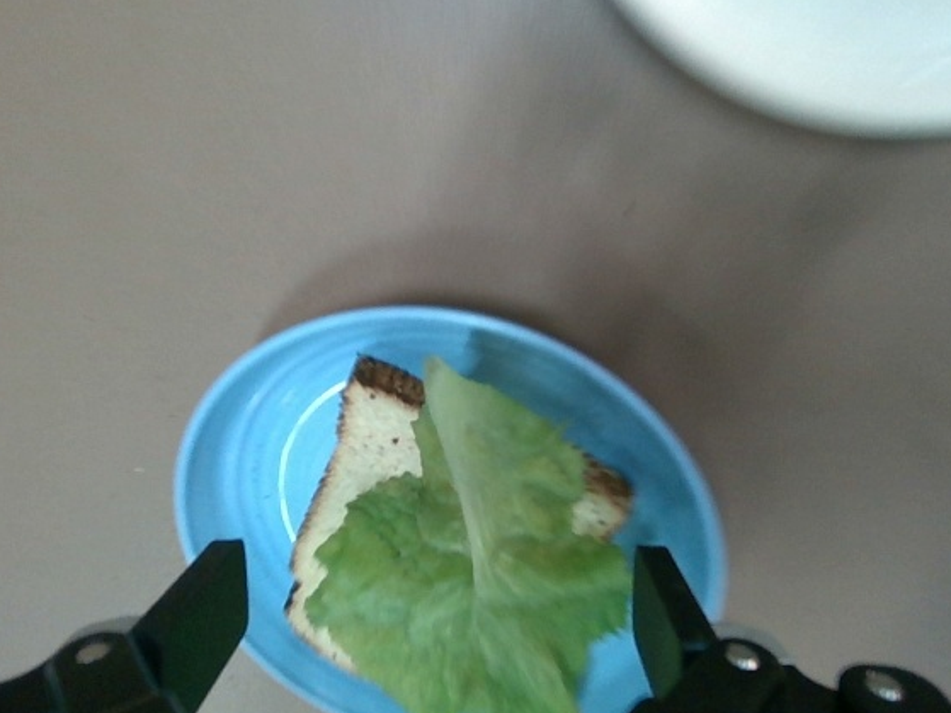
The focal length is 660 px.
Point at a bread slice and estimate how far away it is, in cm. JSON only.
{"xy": [380, 397], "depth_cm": 22.7}
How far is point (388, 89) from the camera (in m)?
0.20
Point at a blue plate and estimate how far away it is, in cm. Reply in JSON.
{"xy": [259, 436], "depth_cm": 24.4}
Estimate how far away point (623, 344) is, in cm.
22.3
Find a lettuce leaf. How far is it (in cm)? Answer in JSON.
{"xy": [463, 596], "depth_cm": 22.9}
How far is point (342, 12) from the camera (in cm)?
19.8
